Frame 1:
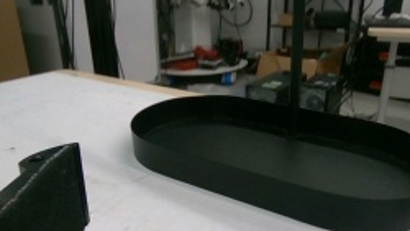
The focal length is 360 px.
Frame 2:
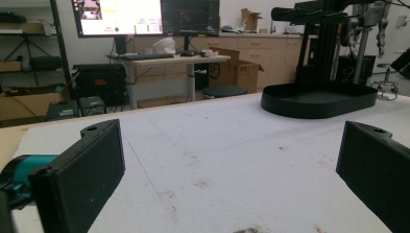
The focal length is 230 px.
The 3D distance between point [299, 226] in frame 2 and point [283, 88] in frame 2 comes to 0.5m.
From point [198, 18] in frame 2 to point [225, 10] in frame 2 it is 1.1m.
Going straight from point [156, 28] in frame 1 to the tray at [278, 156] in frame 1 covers 2.6m.
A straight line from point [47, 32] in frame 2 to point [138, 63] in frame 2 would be 1.6m long.
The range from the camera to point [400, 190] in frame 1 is 0.3m.
